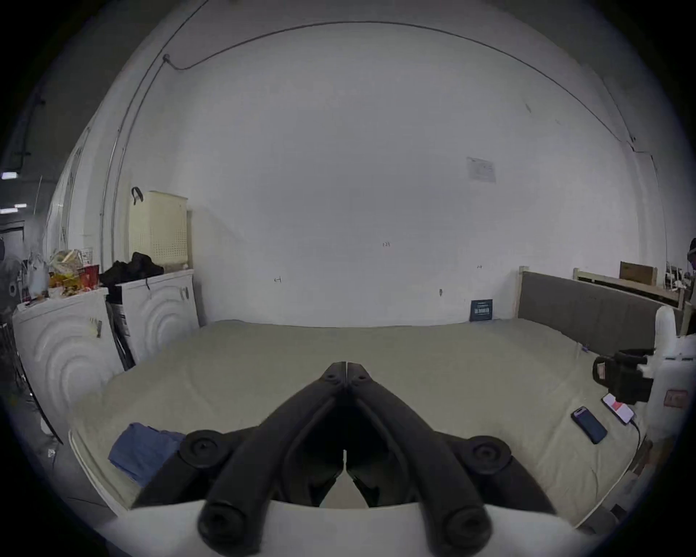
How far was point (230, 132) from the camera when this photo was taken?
1.05m

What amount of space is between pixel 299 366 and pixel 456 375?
566 mm

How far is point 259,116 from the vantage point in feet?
3.38

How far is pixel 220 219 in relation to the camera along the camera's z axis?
1.15m

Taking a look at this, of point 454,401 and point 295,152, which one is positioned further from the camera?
point 295,152

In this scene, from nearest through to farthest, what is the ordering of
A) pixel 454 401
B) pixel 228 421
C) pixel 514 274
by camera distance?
pixel 228 421 → pixel 454 401 → pixel 514 274

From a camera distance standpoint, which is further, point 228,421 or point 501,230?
point 501,230

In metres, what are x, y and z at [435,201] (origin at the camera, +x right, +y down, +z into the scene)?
(0.506, -0.455, 1.070)

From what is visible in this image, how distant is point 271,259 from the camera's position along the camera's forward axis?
1167 millimetres

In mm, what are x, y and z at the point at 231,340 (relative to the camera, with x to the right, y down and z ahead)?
(-582, 306, 894)

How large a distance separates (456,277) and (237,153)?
1.62m

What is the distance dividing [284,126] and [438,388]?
157.3 cm

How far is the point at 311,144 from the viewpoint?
1056 mm

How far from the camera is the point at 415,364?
0.70m

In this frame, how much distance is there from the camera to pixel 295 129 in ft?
3.42

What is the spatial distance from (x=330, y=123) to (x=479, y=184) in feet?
3.30

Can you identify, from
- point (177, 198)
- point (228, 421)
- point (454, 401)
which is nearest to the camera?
point (228, 421)

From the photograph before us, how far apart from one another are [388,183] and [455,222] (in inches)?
17.92

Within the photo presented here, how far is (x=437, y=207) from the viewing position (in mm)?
1075

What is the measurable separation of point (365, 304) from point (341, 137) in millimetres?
1006

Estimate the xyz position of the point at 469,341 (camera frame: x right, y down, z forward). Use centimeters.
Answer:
(58.3, 29.5, 84.8)

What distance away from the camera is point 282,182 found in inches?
43.25

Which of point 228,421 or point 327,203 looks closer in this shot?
point 228,421
